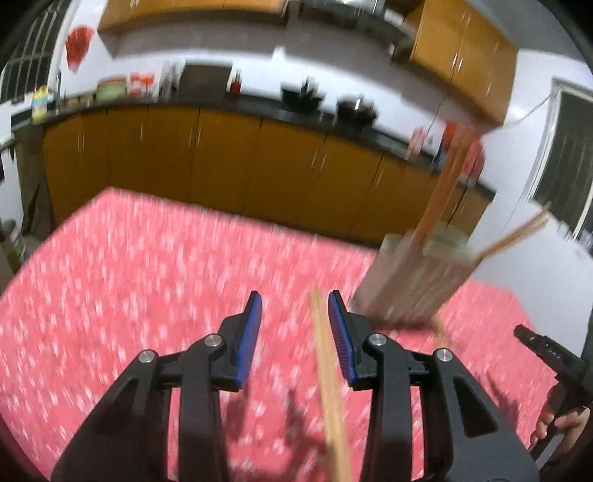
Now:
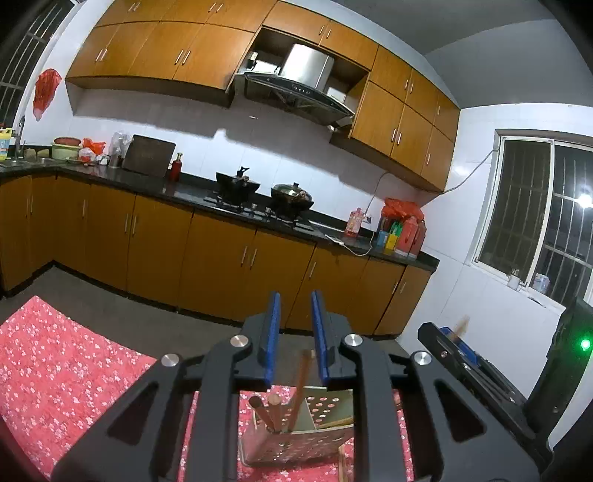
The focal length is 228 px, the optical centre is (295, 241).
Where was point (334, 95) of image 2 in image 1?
[392, 18]
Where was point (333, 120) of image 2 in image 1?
[393, 38]
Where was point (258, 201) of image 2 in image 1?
[324, 112]
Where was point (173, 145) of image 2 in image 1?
[229, 67]
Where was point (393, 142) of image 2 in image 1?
[454, 69]
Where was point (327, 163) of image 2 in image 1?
[389, 82]
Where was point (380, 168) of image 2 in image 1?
[440, 94]
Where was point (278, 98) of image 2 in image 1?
[336, 20]
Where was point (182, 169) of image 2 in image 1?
[241, 90]
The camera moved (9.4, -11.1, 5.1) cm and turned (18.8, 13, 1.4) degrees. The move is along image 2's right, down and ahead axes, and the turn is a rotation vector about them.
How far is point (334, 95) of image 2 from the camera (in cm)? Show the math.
In image 1: (392, 18)
Lens distortion: too large to triangulate
Estimated depth ≈ 171.0 cm
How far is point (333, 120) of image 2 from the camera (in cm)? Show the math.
In image 1: (393, 38)
Lens distortion: too large to triangulate
Estimated depth ≈ 158.0 cm
